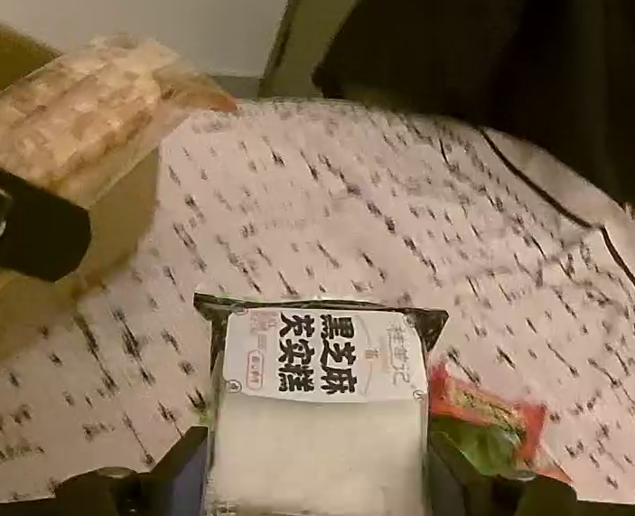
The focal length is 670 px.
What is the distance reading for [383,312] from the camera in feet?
0.54

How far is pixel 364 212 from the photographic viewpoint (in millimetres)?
461

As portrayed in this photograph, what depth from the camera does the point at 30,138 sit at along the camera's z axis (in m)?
0.14

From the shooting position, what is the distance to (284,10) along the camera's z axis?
1.60 metres

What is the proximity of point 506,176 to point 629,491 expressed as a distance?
0.32 meters

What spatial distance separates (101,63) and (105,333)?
18.5 centimetres

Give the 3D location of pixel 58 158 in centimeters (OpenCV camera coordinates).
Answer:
(-5.8, -2.2, 14.2)

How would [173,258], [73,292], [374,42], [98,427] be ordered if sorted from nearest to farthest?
[98,427] < [73,292] < [173,258] < [374,42]

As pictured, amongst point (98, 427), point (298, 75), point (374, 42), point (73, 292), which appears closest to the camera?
point (98, 427)

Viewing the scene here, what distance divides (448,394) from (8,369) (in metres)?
0.21

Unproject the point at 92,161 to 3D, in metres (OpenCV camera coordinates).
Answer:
(-0.052, -0.023, 0.149)

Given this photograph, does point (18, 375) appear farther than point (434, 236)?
No

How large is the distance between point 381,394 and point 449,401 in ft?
0.62

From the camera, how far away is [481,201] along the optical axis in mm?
526

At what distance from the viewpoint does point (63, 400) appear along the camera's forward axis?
0.28m

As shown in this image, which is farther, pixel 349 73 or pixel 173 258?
pixel 349 73

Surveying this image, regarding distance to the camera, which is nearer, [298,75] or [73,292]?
[73,292]

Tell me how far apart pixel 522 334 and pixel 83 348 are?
256 millimetres

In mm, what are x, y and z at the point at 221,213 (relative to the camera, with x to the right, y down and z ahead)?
(-60, -28, 422)

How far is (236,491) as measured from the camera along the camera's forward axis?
13.0 centimetres

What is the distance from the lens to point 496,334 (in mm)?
392

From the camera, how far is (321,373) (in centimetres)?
14.9

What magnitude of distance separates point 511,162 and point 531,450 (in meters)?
0.33
